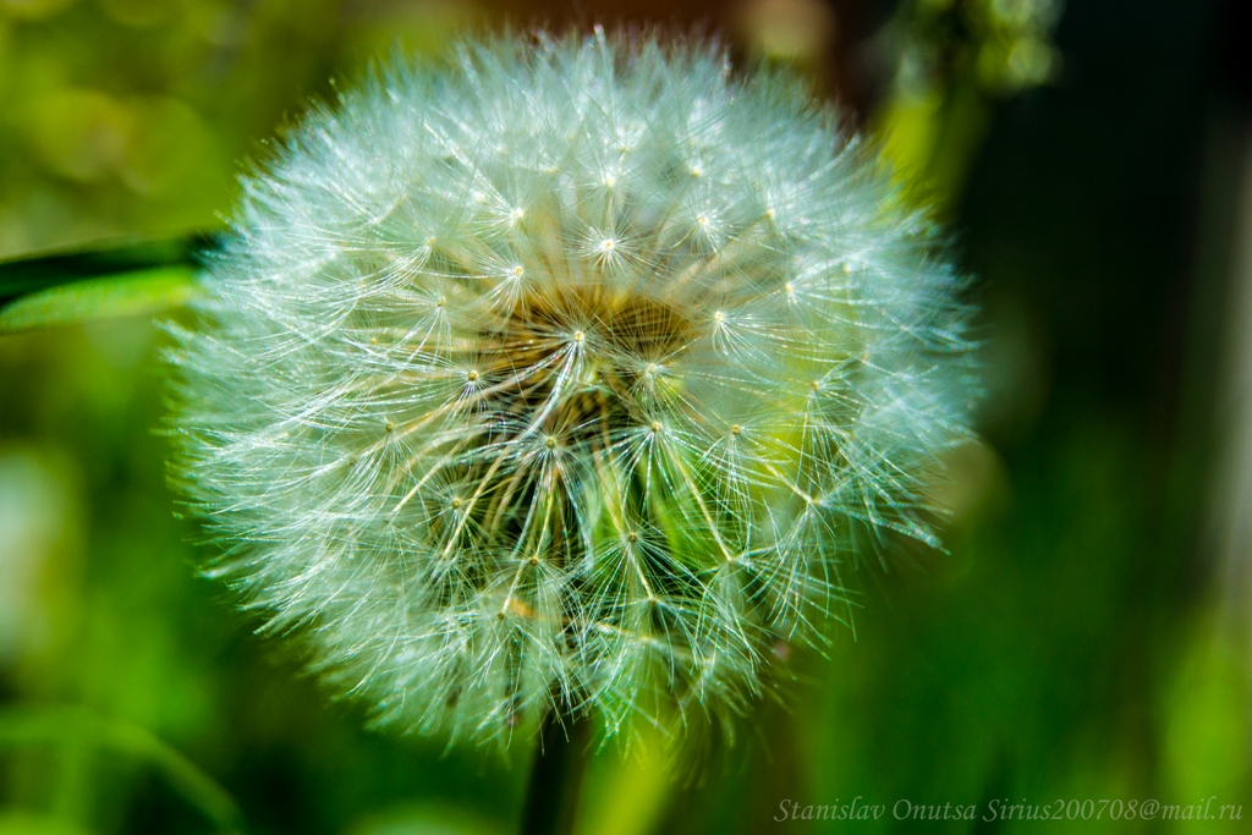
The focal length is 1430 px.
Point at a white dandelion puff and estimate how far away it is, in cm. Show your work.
Pixel: (567, 382)
Opposite edges: (179, 482), (955, 281)
Apparent size = √((955 − 179)² + (482 − 281)²) = 802 px
True size ≈ 4.7 cm
Depth = focal length × true size ÷ apparent size = 1430 × 4.7 ÷ 802 = 8.4 cm
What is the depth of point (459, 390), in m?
0.082
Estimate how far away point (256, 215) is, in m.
0.085
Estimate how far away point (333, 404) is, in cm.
8.4
